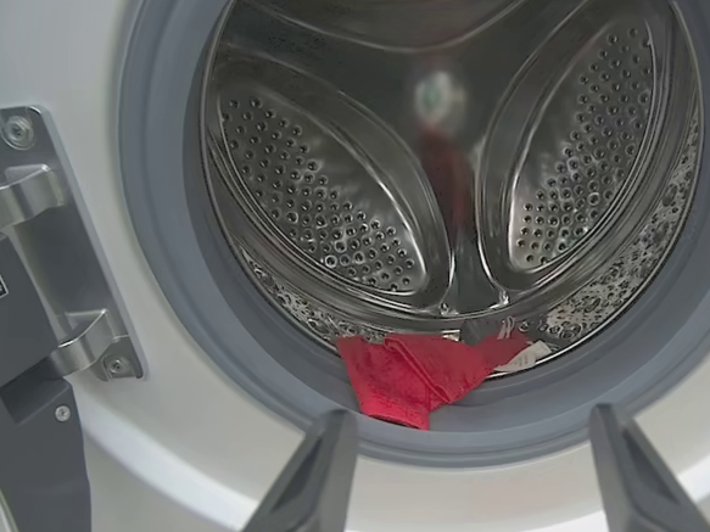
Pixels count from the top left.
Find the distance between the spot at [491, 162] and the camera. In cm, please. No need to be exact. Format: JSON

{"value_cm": 59}

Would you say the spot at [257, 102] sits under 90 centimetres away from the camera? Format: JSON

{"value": true}

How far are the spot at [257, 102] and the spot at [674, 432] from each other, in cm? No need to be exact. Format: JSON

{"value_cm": 45}

